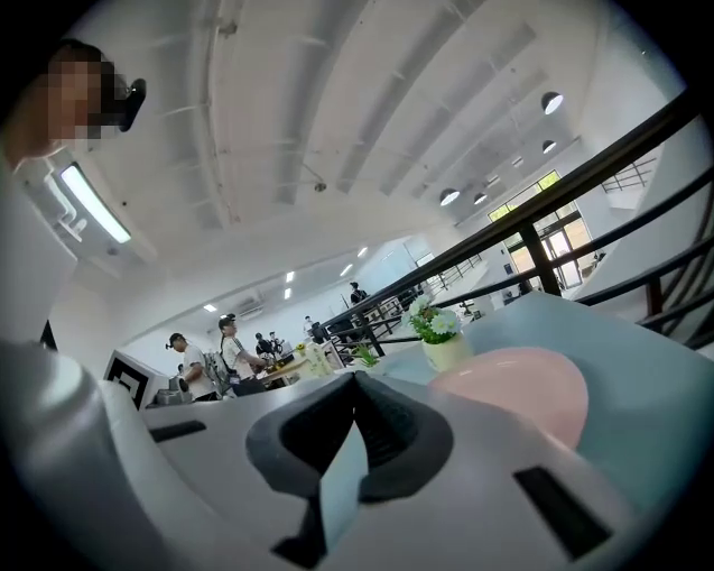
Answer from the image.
Find out if the point at (460, 174) is farther than 7 metres from the camera -> Nope.
Find out if the point at (402, 302) is farther than 6 metres from the camera -> Nope.
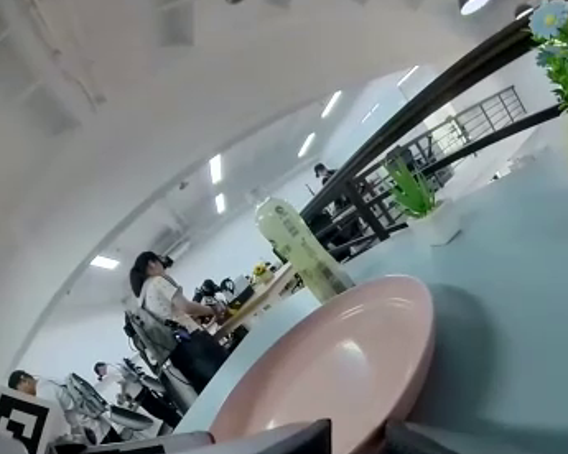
Find out if the point at (446, 183) is farther than 7 metres from the camera -> Nope.
Find out if the point at (395, 298) is farther than 0.1 metres from the camera -> Yep.
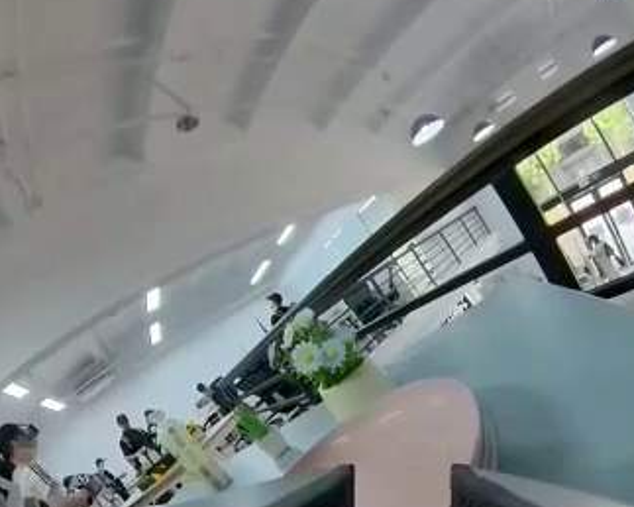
Find out if the point at (283, 193) is farther than 2 metres from the camera -> Yep.
Find out if the point at (193, 262) is farther than 7.7 metres from the camera -> Nope.
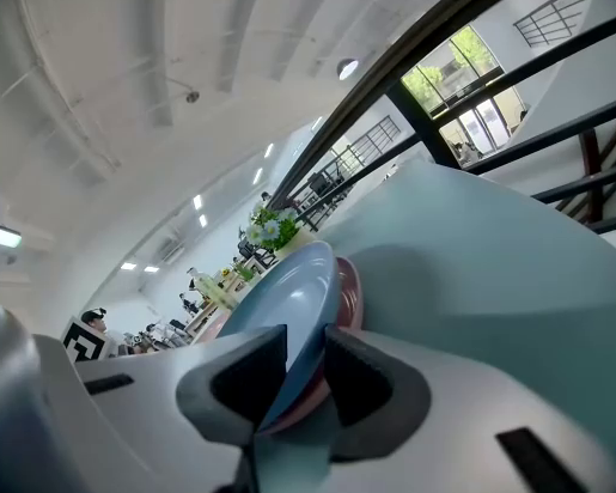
Find out if the point at (351, 98) is farther than 1 metre from the camera -> Nope.
Find out if the point at (351, 133) is farther than 11 metres from the camera -> Nope.
